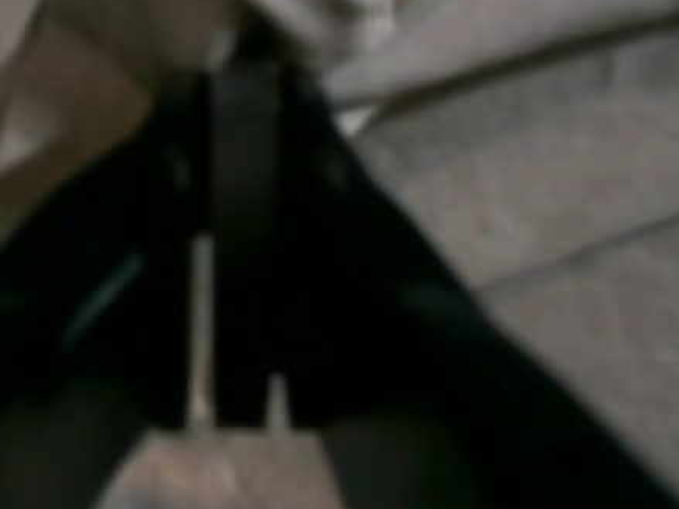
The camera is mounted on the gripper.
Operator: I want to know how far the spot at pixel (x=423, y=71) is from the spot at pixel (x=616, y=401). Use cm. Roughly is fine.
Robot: Around 8 cm.
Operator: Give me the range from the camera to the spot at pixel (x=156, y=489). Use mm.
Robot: 177 mm.
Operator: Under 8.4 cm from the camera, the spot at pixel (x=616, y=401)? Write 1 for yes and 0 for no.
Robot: 0
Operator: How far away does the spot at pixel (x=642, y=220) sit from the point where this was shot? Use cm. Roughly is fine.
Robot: I'd say 19 cm.
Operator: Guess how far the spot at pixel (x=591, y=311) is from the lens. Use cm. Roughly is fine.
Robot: Roughly 19 cm.
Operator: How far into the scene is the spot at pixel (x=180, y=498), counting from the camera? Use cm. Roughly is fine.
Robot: 18 cm or so.
